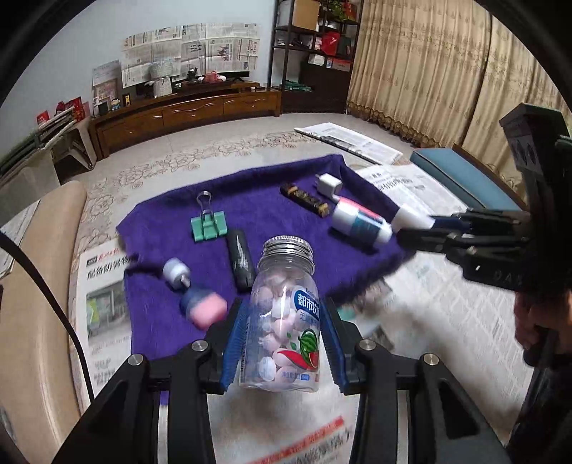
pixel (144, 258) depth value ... 0.18 m
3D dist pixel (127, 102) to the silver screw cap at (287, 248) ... 2.06 m
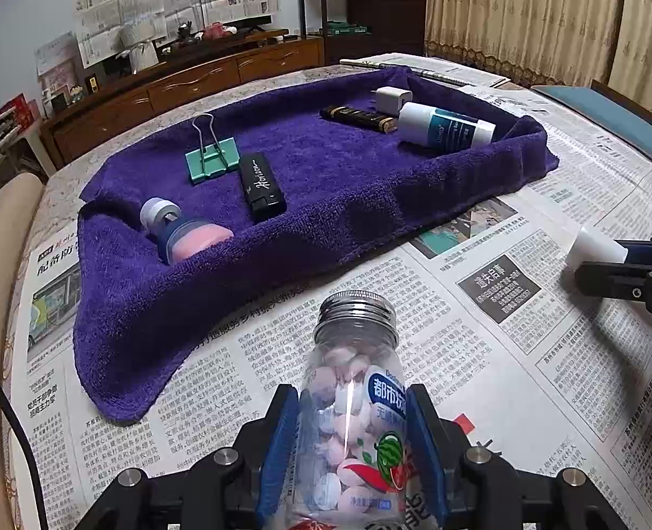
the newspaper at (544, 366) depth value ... 0.12 m
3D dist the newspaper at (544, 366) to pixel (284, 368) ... 0.12 m
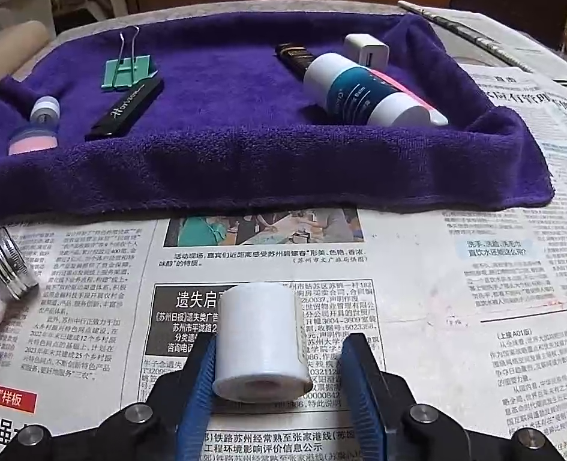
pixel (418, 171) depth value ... 0.16 m
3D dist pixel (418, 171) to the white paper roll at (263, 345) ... 0.11 m
